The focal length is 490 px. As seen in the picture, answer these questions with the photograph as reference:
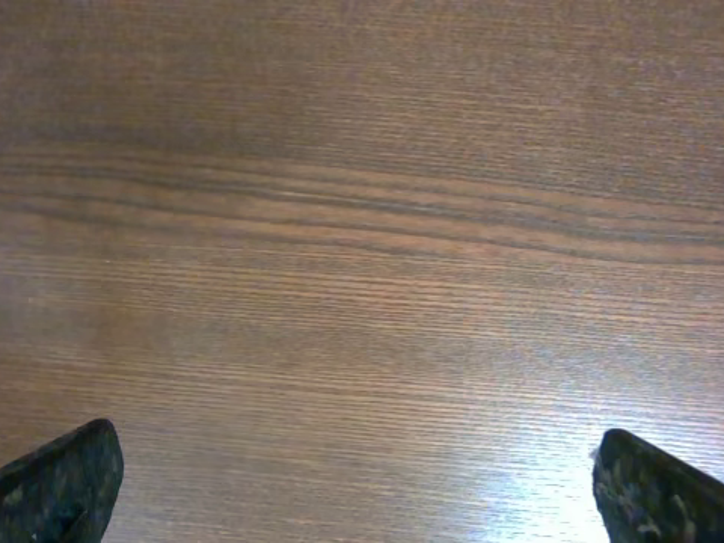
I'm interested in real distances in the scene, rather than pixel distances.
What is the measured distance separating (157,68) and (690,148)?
10.03 inches

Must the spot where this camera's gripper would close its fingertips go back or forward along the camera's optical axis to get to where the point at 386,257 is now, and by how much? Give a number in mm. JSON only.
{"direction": "forward", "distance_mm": 136}

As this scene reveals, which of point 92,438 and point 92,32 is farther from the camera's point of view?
point 92,32

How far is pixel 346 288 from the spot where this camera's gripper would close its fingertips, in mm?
139

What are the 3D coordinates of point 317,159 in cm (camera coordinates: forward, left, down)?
(23.1, 2.1, -5.3)

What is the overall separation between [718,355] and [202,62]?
0.28m

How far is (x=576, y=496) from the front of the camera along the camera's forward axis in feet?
0.75

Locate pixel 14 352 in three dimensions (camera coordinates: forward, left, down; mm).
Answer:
(235, 168, 39)

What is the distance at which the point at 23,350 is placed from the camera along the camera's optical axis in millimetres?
235

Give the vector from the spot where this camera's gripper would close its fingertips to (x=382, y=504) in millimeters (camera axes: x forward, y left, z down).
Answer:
(136, -10, 75)

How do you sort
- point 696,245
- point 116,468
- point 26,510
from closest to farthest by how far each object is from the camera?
point 26,510 → point 116,468 → point 696,245

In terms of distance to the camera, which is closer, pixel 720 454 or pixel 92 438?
pixel 92 438

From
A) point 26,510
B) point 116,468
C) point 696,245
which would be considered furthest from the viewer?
point 696,245

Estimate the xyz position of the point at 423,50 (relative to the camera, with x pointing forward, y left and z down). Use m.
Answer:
(0.230, -0.029, -0.104)

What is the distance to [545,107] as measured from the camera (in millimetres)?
229

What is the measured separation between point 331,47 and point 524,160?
0.346 ft

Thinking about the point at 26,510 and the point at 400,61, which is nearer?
the point at 26,510

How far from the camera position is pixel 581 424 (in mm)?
229

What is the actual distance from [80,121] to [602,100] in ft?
0.81

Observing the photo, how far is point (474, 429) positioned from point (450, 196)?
0.11 m

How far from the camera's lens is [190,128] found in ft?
0.76

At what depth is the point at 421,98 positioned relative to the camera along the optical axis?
230mm

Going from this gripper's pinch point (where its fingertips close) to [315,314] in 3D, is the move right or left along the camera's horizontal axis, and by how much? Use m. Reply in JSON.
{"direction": "left", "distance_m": 0.021}

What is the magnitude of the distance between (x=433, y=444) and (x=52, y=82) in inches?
9.91

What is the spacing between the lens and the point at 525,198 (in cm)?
22.9

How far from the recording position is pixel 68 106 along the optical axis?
0.767 feet

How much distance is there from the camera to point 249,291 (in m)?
0.23
